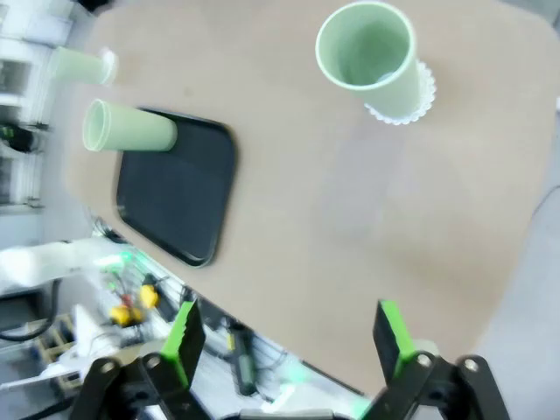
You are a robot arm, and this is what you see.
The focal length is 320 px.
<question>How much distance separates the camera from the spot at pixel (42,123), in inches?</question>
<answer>122.7 in, roughly.</answer>
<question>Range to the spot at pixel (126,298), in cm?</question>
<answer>Around 91.2 cm.</answer>
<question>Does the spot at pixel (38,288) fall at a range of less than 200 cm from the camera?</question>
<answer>no</answer>
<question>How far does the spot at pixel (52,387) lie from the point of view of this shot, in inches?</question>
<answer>Depth: 91.5 in.</answer>
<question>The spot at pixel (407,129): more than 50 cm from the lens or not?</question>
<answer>no</answer>
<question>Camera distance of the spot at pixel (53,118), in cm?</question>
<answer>Around 293.5 cm.</answer>
